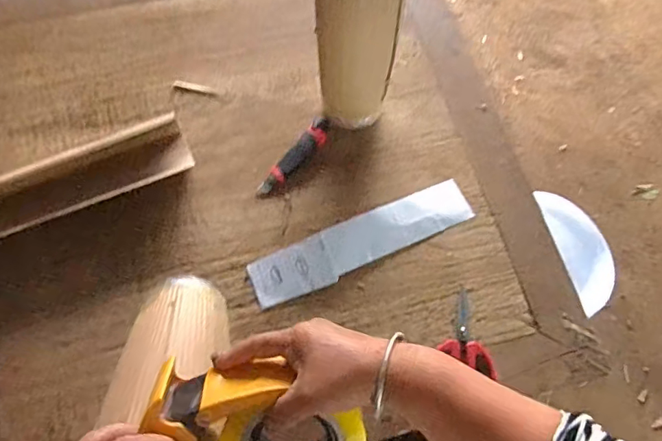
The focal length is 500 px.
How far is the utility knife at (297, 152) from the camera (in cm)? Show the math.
Edge pixels: (329, 121), (260, 198)
True size across the view ≈ 18.0 cm
Size in the image = sqrt((329 - 260)^2 + (198 - 121)^2) = 103 px
Distance = focal length * true size / size in the image = 500 * 18.0 / 103 = 87.4 cm
